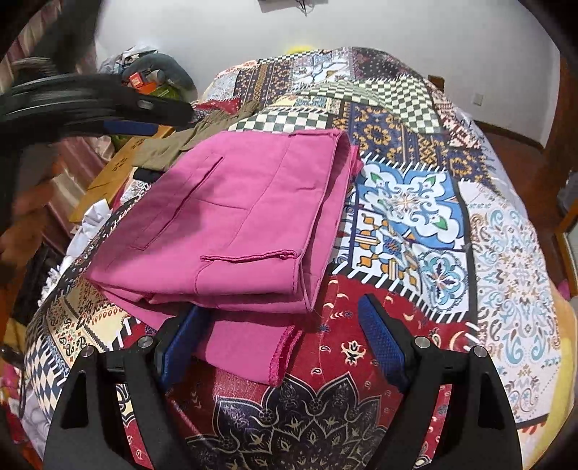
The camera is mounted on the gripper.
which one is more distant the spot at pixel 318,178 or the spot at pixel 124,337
the spot at pixel 318,178
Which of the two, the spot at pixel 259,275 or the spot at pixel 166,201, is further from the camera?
the spot at pixel 166,201
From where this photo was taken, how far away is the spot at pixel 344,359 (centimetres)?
9.9 centimetres
